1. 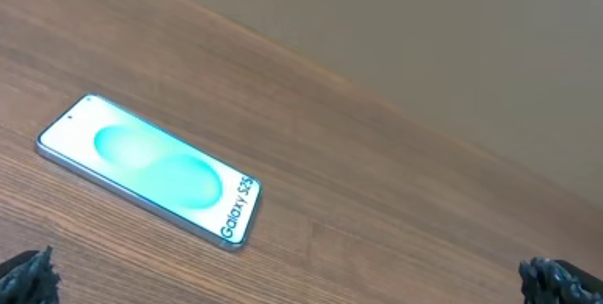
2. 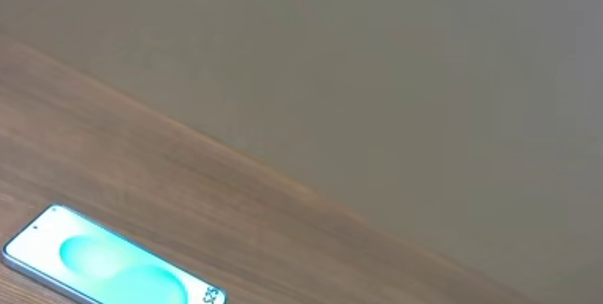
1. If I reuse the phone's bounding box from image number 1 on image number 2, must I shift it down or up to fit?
down
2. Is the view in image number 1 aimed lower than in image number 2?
yes
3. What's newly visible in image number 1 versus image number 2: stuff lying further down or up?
down
